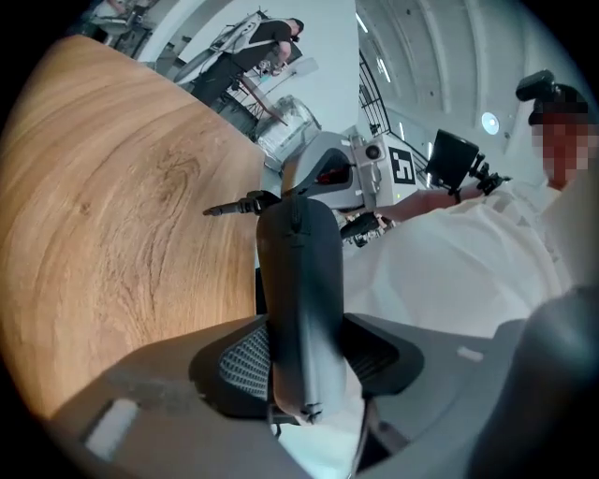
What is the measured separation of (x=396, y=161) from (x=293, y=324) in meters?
0.195

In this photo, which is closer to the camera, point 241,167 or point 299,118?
point 241,167

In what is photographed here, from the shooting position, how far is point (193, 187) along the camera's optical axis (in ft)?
0.640

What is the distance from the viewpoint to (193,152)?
0.213 m

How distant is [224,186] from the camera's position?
0.254m

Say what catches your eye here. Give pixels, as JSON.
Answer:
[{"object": "dark grey hard-shell glasses case", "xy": [299, 263]}]

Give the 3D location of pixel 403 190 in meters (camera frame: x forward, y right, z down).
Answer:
(0.154, 0.127, -0.066)

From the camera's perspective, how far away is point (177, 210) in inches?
6.37

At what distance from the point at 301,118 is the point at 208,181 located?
1921mm

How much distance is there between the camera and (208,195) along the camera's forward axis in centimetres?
21.6

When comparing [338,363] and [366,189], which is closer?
[338,363]

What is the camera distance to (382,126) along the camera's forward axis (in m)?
3.232

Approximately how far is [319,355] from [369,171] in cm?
18.2

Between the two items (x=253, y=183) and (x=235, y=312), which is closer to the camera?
(x=235, y=312)

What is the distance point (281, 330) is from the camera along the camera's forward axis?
0.244 ft

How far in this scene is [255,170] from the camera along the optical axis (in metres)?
0.370

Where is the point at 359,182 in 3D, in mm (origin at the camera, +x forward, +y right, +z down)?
(155, 66, -71)

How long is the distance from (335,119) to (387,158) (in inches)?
141.79
